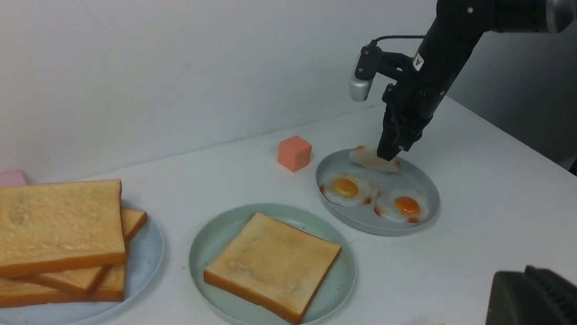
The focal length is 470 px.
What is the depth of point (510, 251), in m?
0.69
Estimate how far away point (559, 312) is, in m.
0.10
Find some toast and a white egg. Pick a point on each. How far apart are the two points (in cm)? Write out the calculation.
Toast: pixel (271, 267), depth ≈ 54.2 cm
White egg: pixel (402, 206), depth ≈ 69.5 cm
Difference across the image ≈ 18.1 cm
Depth difference = 69.5 − 54.2 = 15.3 cm
Total distance = √(difference across the image² + depth difference²) = √(18.1² + 15.3²) = 23.7 cm
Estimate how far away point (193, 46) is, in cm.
60.6
